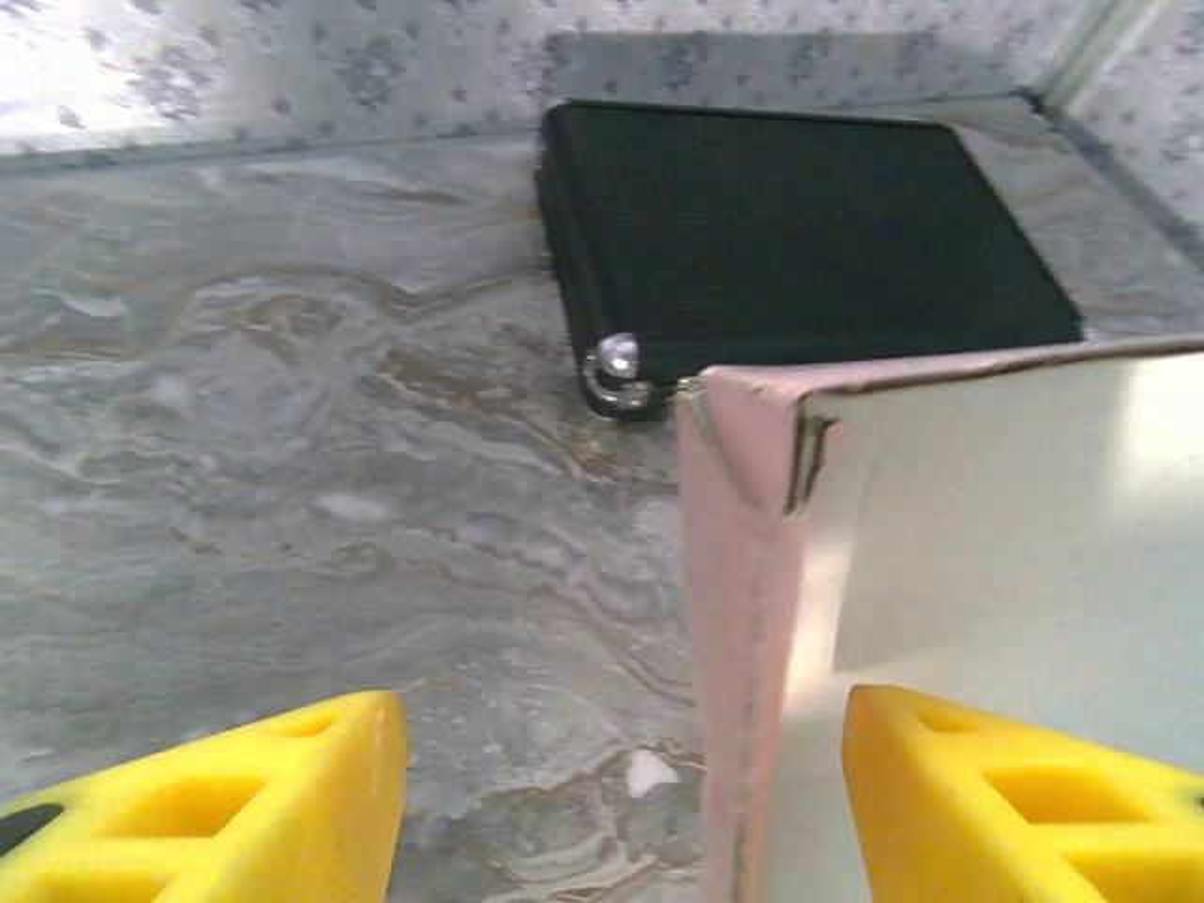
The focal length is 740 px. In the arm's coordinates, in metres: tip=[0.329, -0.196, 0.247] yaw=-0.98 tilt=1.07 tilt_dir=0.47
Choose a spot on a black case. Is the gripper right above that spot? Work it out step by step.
Black case: pixel (721, 236)
Going straight down, the gripper lands at: (499, 887)
Gap right in the picture ≈ 0.089 m
Gap up in the picture ≈ 0.305 m
Picture right, in the arm's axes = (cos(yaw), sin(yaw)) = (cos(-0.98), sin(-0.98)) = (0.557, -0.830)
Picture up, in the arm's axes = (-sin(yaw), cos(yaw)) = (0.830, 0.557)
Move = gap right · picture right + gap up · picture up = 0.089 · (0.557, -0.830) + 0.305 · (0.830, 0.557) = (0.303, 0.096) m
Goal = tip + move = (0.329, -0.196) + (0.303, 0.096) = (0.632, -0.100) m
Distance to move = √(0.303² + 0.096²) = 0.318 m
Lined up (within 0.02 m)? 0.318 ≥ 0.02, so no
